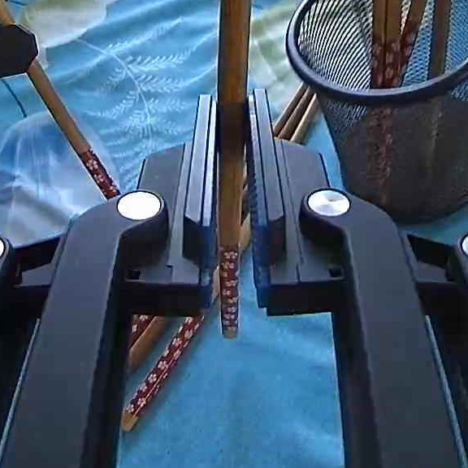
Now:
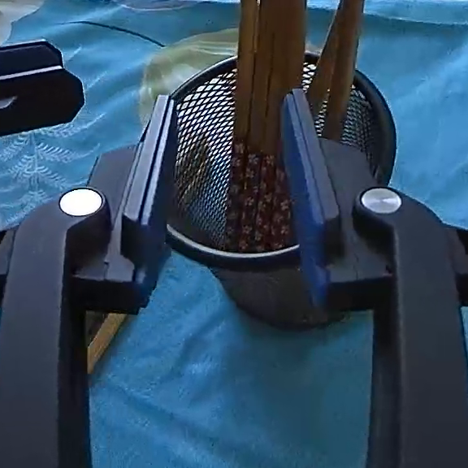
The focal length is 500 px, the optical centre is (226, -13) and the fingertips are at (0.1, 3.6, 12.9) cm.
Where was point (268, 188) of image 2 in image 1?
[402, 67]
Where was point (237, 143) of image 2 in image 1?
[377, 38]
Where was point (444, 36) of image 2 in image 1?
out of view
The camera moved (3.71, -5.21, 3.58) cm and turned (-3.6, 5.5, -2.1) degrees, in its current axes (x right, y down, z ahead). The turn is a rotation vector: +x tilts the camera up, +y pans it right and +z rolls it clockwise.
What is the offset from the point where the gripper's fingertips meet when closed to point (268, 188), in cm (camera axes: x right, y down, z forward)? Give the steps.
Match in image 1: (402, 67)
Lens distortion: large, but it has little effect on this depth
Corrected for the turn = (402, 67) rotated by (3.6, -5.5, 2.1) degrees = (346, 39)
Parallax in y = 39 - 188 = -149 px
Pixels from centre = 39 - (-13) = 52 px
Depth = (focal length * move down - pixels from centre * move ahead) / parallax = (500 * (-5.21) - 52 * 3.58) / (-149) = (-2605 - 186.16) / (-149) = -2791.16 / (-149) = 18.7 cm
Right of the camera ≈ 1.7 cm
Down from the camera ≈ 8.0 cm
From the fingertips = (right, down, depth) - fingertips = (1.7, 8.0, 18.7) - (0.1, 3.6, 12.9) = (1.6, 4.4, 5.8) cm
Would closing now pinch that exact spot? no
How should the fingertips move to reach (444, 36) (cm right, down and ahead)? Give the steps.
Match in image 1: out of view, so can't triangulate
Estimated depth ≈ 28.9 cm
Right of the camera ≈ 13.5 cm
Down from the camera ≈ 3.0 cm
From the fingertips = (right, down, depth) - fingertips = (13.5, 3.0, 28.9) - (0.1, 3.6, 12.9) = (13.4, -0.6, 16.0) cm
Would closing now pinch that exact spot? no
